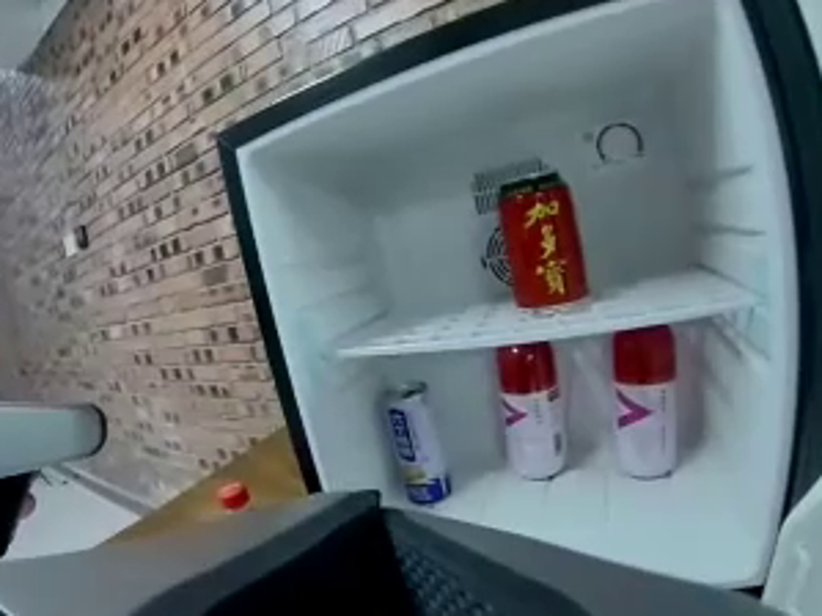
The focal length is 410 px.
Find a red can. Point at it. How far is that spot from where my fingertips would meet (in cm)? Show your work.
Where the fingertips would meet: at (355, 486), depth: about 10.7 cm
Red can: at (537, 215), depth: about 32.3 cm
Ahead = object depth - fingertip depth = 32.3 - 10.7 = 21.6 cm
Right of the fingertips: about 13.5 cm
Down from the fingertips: about -11.5 cm
Distance = sqrt(ahead^2 + right^2 + down^2) = sqrt(21.6^2 + 13.5^2 + (-11.5)^2) = 27.9 cm
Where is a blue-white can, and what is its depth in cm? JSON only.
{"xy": [411, 413], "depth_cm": 42.5}
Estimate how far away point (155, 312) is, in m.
1.366
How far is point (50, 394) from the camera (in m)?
2.209
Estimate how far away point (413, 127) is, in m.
0.380
